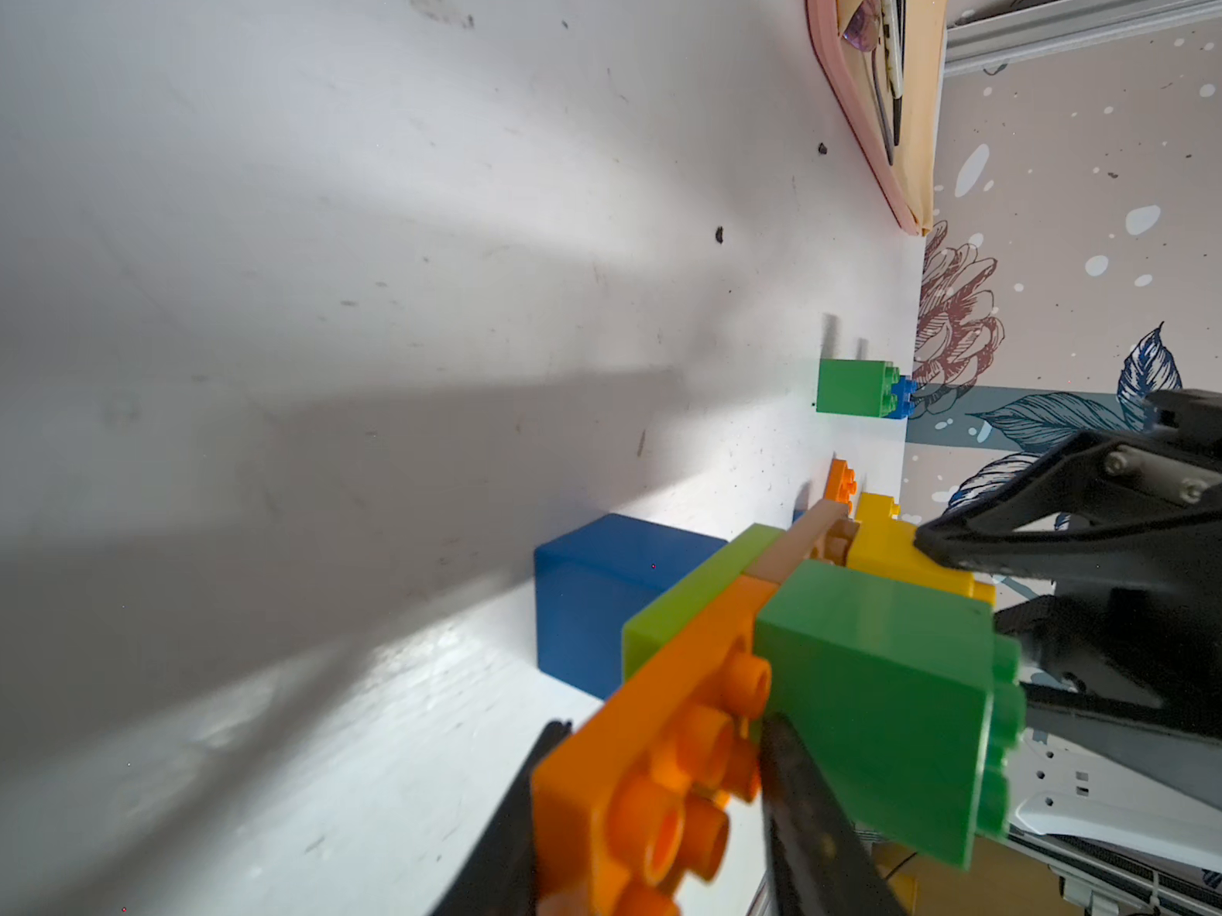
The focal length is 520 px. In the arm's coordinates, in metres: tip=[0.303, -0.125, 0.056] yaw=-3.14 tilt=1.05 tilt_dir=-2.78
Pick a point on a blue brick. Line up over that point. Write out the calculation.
Blue brick: pixel (602, 592)
Going straight down, the gripper lands at: (660, 739)
Gap right in the picture ≈ 0.019 m (measured parallel to the ground, though from here the point appears left of the landing spot)
Gap up in the picture ≈ 0.013 m
Picture right, in the arm's axes = (cos(yaw), sin(yaw)) = (cos(-3.14), sin(-3.14)) = (-1.000, -0.002)
Picture up, in the arm's axes = (-sin(yaw), cos(yaw)) = (0.002, -1.000)
Move = gap right × picture right + gap up × picture up = 0.019 × (-1.000, -0.002) + 0.013 × (0.002, -1.000) = (-0.019, -0.013) m
Target = tip + move = (0.303, -0.125) + (-0.019, -0.013) = (0.284, -0.138) m
Distance to move = √((-0.019)² + (-0.013)²) = 0.023 m
Lined up already (within 0.02 m)? 0.023 ≥ 0.02, so no
